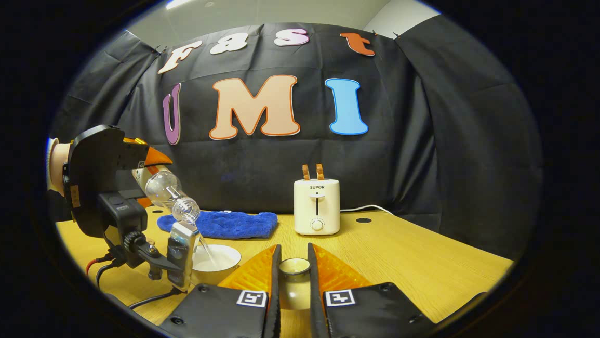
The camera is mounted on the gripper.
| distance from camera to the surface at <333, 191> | 0.444 meters. |
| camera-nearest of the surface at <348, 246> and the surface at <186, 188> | The surface at <348, 246>. |
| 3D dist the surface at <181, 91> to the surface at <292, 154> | 0.777 meters. |
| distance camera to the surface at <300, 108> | 0.698 meters. |
